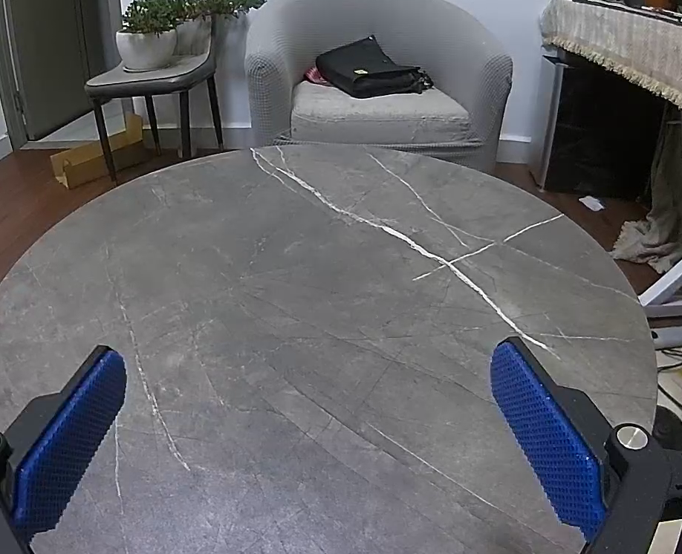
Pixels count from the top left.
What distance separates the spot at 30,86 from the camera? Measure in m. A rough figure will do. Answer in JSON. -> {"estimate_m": 1.94}
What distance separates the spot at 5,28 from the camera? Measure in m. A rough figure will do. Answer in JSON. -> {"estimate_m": 1.65}
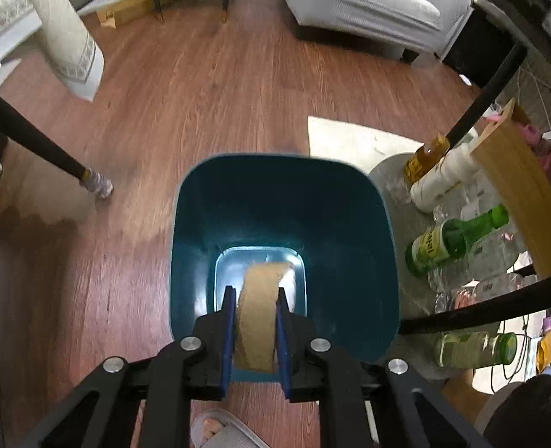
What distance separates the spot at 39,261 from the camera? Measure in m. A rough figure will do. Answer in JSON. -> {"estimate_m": 0.43}
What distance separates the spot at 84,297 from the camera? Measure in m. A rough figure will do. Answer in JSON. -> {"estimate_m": 0.43}
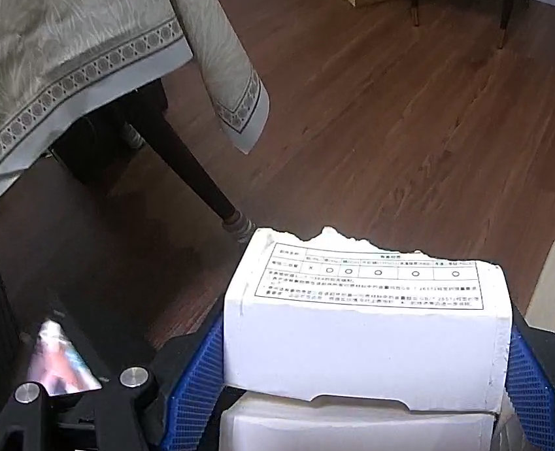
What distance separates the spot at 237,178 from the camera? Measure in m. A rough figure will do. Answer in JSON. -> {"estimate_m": 0.91}
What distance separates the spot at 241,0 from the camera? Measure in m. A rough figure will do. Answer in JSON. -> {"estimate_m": 1.61}
